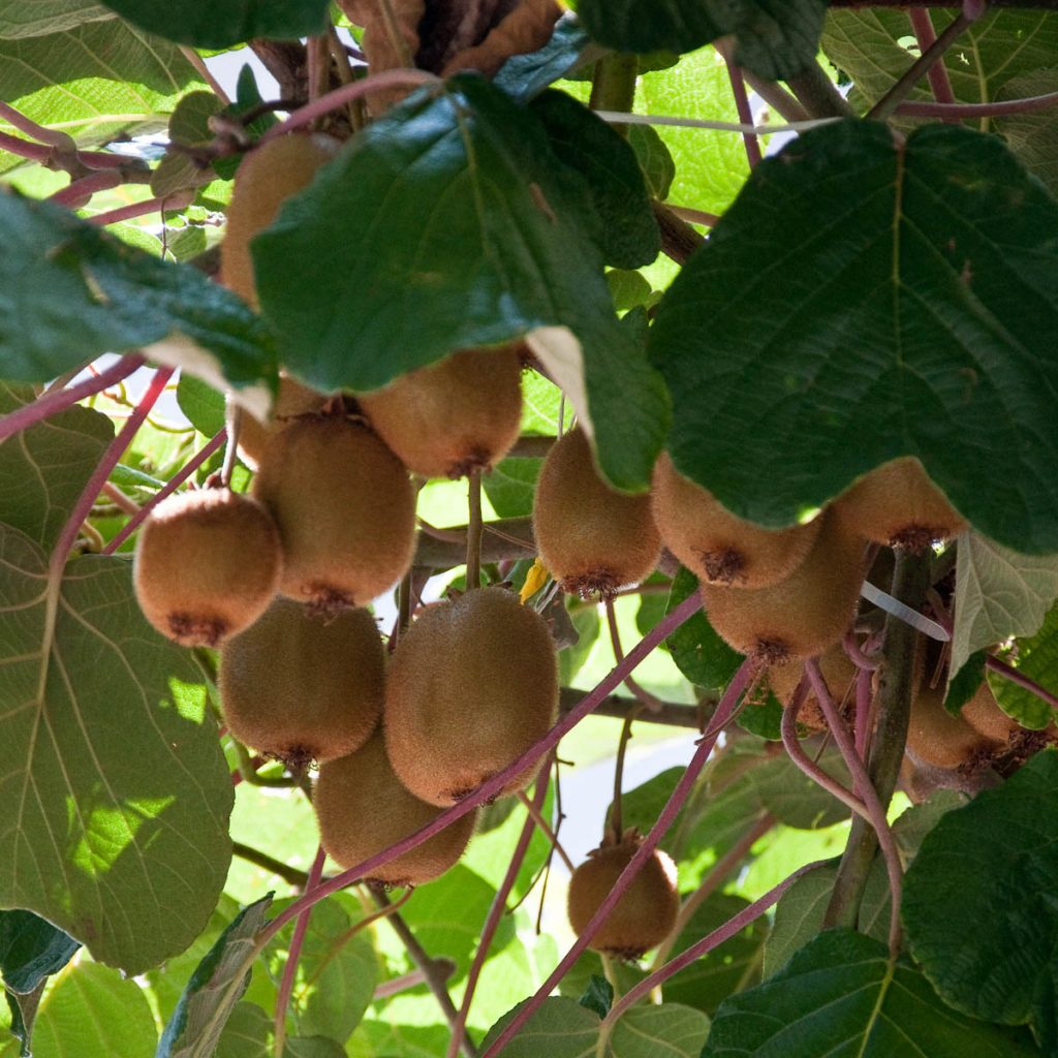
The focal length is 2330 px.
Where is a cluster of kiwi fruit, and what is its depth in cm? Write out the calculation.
Location: (336, 569)
Edge pixels: (261, 146), (414, 881)
Span in the image = √((414 − 261)² + (881 − 146)²) = 751 px
Real span ≈ 21.3 cm
Depth = focal length × real span ÷ span in the image = 2330 × 21.3 ÷ 751 = 66.1 cm
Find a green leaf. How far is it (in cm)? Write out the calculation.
Location: (456, 265)
Edge pixels: (310, 185), (665, 398)
Span in the image = √((665 − 310)² + (398 − 185)²) = 414 px
Real span ≈ 10.4 cm
Depth = focal length × real span ÷ span in the image = 2330 × 10.4 ÷ 414 = 58.5 cm
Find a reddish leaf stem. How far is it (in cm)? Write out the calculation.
Location: (499, 777)
Edge pixels: (265, 941), (699, 605)
Span in the image = √((699 − 265)² + (941 − 605)²) = 549 px
Real span ≈ 17.6 cm
Depth = focal length × real span ÷ span in the image = 2330 × 17.6 ÷ 549 = 74.7 cm
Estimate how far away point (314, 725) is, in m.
0.723
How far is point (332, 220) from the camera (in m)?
0.587
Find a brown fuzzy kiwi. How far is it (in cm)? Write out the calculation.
Location: (470, 694)
Edge pixels: (426, 800), (512, 595)
Span in the image = √((512 − 426)² + (800 − 595)²) = 222 px
Real span ≈ 6.8 cm
Depth = focal length × real span ÷ span in the image = 2330 × 6.8 ÷ 222 = 71.4 cm
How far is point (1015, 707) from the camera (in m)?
0.801
